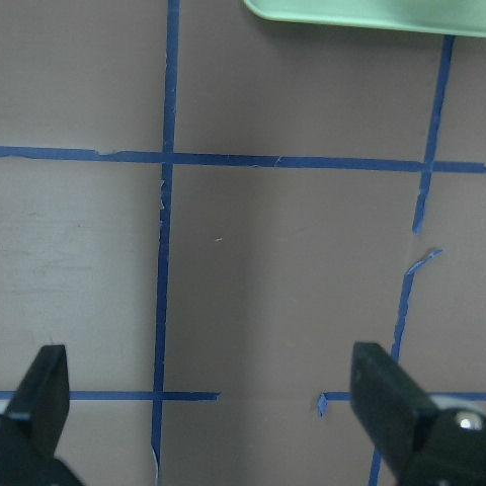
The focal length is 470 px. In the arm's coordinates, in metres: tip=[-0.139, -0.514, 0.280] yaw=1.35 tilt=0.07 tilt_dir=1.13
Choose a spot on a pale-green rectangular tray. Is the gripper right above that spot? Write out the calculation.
Pale-green rectangular tray: pixel (460, 17)
Where the gripper would land: (172, 216)
Error right in the picture ≈ 0.248 m
Error up in the picture ≈ 0.167 m
Picture right, in the arm's axes = (cos(yaw), sin(yaw)) = (cos(1.35), sin(1.35)) = (0.219, 0.976)
Picture up, in the arm's axes = (-sin(yaw), cos(yaw)) = (-0.976, 0.219)
Move = error right * picture right + error up * picture up = 0.248 * (0.219, 0.976) + 0.167 * (-0.976, 0.219) = (-0.109, 0.279) m
New position = tip + move = (-0.139, -0.514) + (-0.109, 0.279) = (-0.248, -0.235) m
Distance to move = sqrt((-0.109)^2 + 0.279^2) = 0.300 m
Lined up (within 0.02 m)? 0.300 >= 0.02, so no
